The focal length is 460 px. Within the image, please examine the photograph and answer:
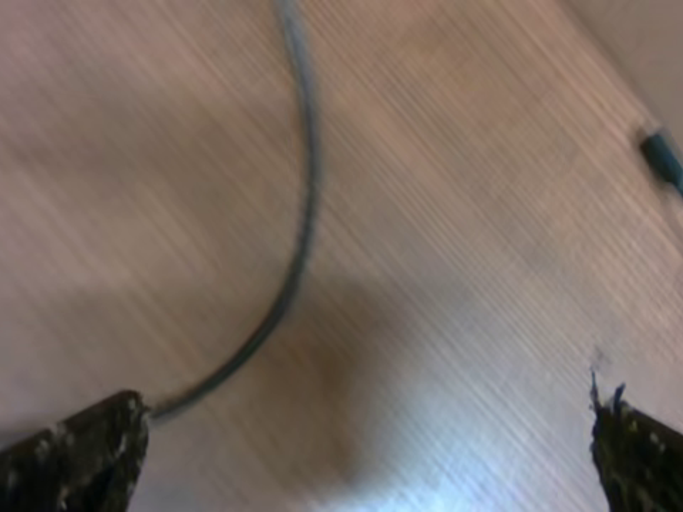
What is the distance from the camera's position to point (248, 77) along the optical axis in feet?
0.63

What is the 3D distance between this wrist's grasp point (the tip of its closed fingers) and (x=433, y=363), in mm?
91

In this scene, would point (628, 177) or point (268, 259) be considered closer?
point (268, 259)

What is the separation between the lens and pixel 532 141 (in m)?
0.21

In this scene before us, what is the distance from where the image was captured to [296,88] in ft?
0.64

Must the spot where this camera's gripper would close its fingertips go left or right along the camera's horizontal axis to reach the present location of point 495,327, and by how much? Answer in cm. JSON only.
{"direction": "right", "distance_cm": 5.7}

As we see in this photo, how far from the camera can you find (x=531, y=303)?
19.1 centimetres

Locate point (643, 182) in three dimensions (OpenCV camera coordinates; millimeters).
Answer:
(146, -35, 211)

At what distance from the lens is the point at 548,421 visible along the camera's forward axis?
7.19 inches

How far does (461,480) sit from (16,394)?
158 mm

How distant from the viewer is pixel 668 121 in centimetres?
20.9

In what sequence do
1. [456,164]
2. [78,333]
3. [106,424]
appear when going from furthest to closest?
[456,164]
[78,333]
[106,424]

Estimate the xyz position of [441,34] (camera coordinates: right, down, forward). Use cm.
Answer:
(4.6, -10.2, 20.9)

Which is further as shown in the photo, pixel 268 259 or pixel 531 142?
pixel 531 142

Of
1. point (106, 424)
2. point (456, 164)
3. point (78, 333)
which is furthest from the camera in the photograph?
point (456, 164)

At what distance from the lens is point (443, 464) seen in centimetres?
17.3

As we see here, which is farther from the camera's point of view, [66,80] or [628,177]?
[628,177]

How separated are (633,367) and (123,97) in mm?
238

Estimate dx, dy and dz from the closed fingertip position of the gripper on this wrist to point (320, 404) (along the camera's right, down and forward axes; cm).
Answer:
(-1.4, 2.1, 7.6)

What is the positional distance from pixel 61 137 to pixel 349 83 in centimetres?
11.2

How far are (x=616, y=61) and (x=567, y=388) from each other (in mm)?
157

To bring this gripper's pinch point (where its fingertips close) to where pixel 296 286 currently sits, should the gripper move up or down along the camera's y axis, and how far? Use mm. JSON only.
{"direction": "up", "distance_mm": 22}

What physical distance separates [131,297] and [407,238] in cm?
10.5

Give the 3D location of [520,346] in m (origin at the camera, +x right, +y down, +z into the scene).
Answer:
(0.074, 0.038, 0.187)

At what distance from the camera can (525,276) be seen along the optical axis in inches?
7.59

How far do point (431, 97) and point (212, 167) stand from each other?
0.10 m

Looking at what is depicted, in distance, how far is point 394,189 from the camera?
19.1cm
